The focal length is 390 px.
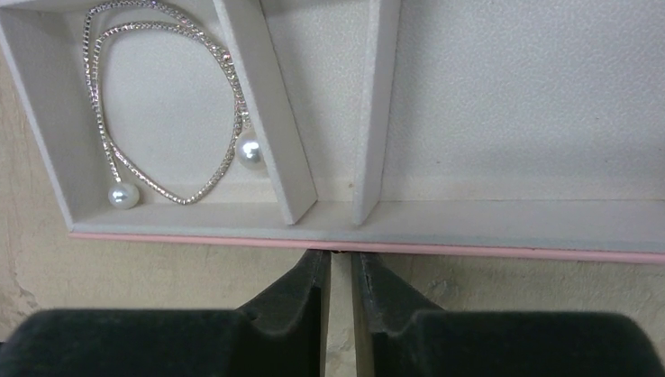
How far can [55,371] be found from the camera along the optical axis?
3.1 centimetres

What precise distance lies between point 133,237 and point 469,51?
133 millimetres

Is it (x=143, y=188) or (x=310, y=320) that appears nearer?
(x=310, y=320)

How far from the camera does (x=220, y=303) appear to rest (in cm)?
18.3

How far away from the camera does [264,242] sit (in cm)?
12.9

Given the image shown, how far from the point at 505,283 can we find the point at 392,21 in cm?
9.7

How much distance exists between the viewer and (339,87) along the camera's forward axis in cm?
13.0

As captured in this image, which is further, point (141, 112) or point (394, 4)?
point (141, 112)

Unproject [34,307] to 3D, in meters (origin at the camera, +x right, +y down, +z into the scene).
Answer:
(-0.174, 0.070, 0.230)

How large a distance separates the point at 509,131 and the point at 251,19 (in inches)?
3.39

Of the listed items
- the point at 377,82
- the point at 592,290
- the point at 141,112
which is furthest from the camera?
the point at 141,112

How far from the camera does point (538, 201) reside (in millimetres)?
120

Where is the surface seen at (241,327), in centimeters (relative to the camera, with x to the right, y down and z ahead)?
(-0.9, 1.3, 3.7)

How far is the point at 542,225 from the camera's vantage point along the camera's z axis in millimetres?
107

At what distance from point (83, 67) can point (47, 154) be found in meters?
0.038

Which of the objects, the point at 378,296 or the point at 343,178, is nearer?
the point at 378,296

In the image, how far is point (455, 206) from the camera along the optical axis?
0.125 m

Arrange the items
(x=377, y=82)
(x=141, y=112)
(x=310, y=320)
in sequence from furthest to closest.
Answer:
(x=141, y=112), (x=377, y=82), (x=310, y=320)

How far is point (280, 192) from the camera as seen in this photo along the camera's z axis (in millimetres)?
123

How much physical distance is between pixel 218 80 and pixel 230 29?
0.035 m

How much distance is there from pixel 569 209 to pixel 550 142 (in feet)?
0.068

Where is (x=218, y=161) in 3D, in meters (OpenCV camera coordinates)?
(-0.044, -0.010, 0.154)

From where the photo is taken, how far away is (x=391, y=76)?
118 millimetres
